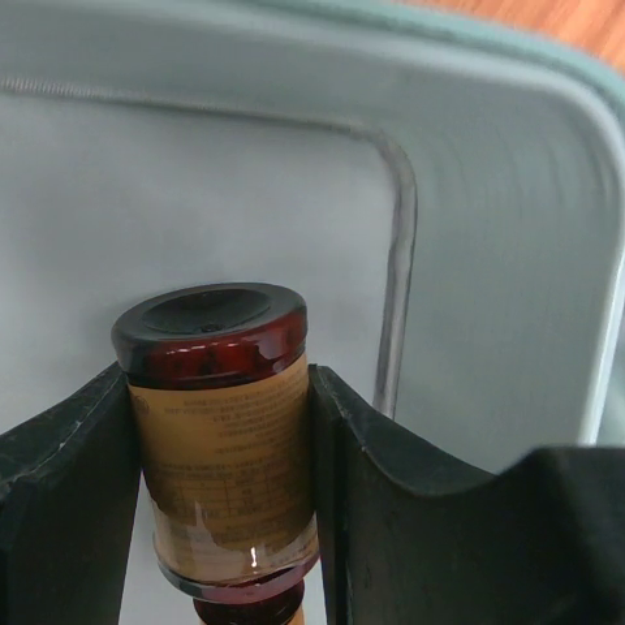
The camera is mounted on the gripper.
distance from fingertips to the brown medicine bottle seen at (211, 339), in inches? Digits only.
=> 1.6
